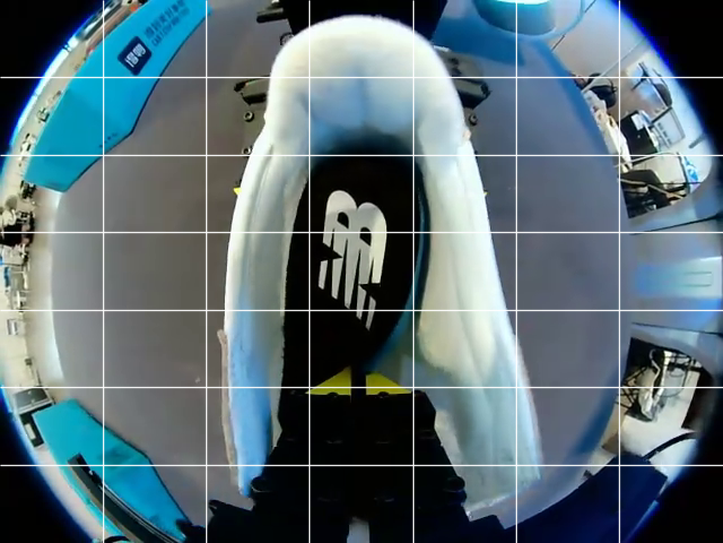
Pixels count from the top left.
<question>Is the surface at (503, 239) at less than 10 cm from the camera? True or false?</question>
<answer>False.</answer>
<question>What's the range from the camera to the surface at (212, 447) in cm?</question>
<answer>14.3 cm.</answer>
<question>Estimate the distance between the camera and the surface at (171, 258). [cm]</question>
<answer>14.7 cm.</answer>
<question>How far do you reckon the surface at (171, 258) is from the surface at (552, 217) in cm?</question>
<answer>31.9 cm.</answer>
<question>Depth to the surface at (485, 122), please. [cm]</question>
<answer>15.1 cm.</answer>
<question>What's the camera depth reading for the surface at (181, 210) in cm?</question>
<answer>14.8 cm.</answer>
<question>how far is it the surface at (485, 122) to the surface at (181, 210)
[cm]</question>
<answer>26.3 cm.</answer>
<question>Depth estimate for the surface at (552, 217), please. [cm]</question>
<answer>15.1 cm.</answer>
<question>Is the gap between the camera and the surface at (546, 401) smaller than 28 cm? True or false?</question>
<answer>True.</answer>
